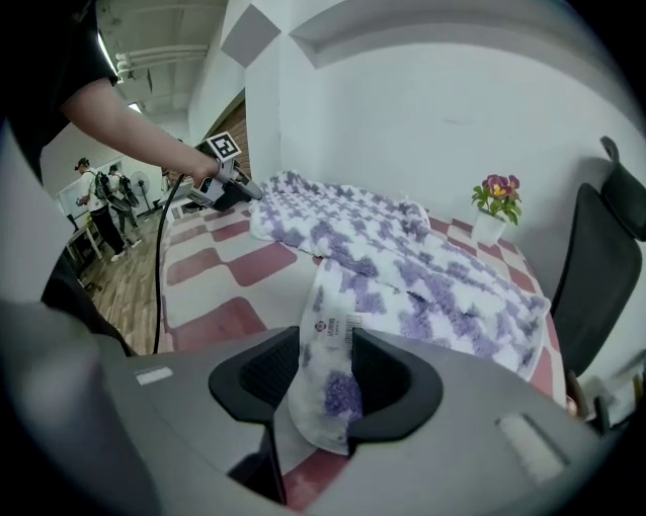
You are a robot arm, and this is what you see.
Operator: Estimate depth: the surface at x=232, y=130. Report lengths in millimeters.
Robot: 1281 mm
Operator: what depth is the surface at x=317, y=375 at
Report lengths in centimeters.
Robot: 9.5 cm
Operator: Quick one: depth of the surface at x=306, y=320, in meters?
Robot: 0.132 m
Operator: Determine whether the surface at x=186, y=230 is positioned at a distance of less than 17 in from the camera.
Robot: yes
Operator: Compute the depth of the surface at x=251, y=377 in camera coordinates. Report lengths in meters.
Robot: 0.060 m
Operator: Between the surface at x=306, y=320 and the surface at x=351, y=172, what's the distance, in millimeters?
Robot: 648 mm
